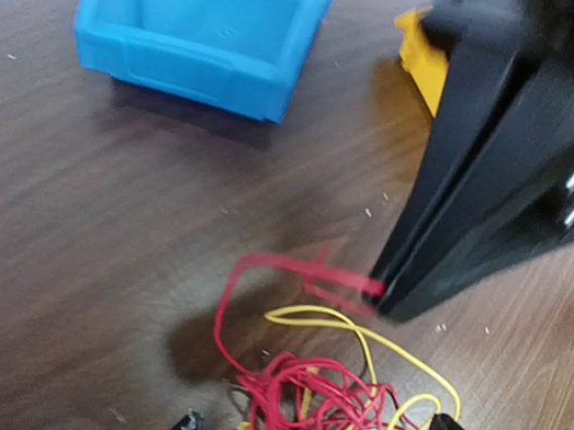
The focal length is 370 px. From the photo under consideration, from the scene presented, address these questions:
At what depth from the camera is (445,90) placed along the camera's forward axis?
8.8cm

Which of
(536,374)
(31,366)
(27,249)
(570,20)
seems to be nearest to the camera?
(570,20)

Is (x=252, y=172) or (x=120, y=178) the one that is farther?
(x=252, y=172)

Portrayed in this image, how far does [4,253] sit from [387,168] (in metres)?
0.266

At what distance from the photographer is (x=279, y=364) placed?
181mm

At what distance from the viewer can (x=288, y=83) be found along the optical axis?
20.9 centimetres

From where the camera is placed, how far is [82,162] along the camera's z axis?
0.214 meters

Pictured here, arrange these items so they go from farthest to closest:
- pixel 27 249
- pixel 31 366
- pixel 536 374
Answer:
pixel 536 374 → pixel 27 249 → pixel 31 366

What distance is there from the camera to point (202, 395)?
0.165 meters

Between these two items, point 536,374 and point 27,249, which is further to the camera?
point 536,374

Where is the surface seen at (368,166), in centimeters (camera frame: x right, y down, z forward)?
(6.0, -3.7, 26.8)

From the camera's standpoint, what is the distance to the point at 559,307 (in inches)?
9.79

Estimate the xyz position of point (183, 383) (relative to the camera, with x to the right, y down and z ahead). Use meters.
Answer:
(-0.053, 0.082, 0.166)

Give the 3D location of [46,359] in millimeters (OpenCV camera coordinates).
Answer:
(-125, 71, 153)

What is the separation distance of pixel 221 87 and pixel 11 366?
0.201 metres

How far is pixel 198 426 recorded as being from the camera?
84mm

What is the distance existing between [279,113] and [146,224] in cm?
10.6

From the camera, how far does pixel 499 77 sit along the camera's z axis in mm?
76

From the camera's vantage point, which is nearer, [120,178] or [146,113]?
[120,178]

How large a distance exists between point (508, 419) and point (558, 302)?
123 mm

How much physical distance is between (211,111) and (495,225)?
8.77 inches

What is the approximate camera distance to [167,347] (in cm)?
17.3

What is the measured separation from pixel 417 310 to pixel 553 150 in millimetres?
57
